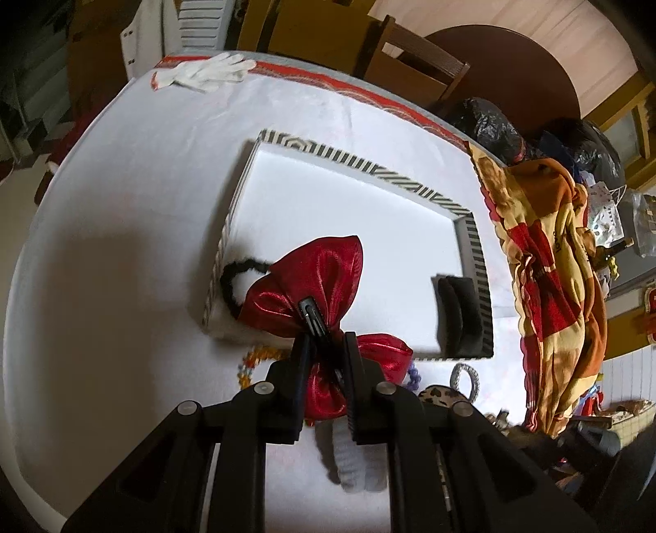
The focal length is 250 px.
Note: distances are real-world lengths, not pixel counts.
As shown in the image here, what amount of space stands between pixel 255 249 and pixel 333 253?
0.130 metres

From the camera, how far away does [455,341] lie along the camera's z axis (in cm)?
26.4

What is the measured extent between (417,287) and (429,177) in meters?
0.225

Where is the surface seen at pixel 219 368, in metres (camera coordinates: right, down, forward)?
(-0.092, 0.078, 0.187)

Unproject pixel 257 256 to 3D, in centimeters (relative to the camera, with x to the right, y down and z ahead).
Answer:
(-6.7, -1.8, 23.1)

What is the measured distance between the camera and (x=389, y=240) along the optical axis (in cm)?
30.0

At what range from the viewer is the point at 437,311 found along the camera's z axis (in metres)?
0.293

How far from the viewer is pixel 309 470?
0.593ft

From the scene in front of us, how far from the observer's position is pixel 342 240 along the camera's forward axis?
0.131m

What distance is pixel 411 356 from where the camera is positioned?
0.143 metres

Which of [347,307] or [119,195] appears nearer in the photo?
[347,307]

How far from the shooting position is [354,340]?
0.109 metres

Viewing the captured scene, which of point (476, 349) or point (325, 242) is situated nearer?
point (325, 242)

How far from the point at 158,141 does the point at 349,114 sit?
31.2cm

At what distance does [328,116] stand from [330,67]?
2.042 ft

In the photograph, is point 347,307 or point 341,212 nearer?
point 347,307

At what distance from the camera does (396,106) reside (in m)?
0.461
